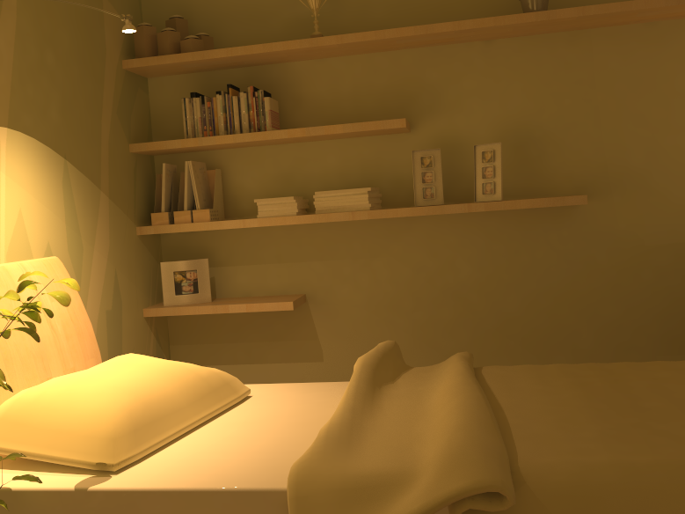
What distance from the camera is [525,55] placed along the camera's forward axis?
370cm

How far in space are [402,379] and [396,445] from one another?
69 centimetres

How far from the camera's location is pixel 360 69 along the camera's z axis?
12.5 ft

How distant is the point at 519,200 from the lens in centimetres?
346

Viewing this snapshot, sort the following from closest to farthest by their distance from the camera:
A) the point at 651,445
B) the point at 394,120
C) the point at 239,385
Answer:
the point at 651,445 → the point at 239,385 → the point at 394,120

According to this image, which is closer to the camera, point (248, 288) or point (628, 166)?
point (628, 166)

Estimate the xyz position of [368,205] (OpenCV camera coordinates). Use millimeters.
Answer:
(121, -237, 3597)

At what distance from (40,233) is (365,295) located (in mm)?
1631

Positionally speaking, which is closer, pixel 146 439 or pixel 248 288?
pixel 146 439

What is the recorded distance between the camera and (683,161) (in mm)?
3628

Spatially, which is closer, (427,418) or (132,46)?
(427,418)

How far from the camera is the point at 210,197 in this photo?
391 cm

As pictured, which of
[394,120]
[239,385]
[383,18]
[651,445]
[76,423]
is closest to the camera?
[651,445]

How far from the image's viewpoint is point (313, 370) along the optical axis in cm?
397

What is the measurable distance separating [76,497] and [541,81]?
2807mm

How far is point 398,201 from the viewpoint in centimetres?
384

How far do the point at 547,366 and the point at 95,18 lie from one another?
242 cm

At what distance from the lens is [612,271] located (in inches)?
146

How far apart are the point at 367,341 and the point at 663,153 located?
1.64m

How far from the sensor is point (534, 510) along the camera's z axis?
160 centimetres

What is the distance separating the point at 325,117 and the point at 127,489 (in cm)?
244

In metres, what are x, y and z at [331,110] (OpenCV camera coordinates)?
(-0.06, -0.72, 3.85)

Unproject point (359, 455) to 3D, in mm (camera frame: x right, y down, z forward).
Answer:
(38, 460, 1814)
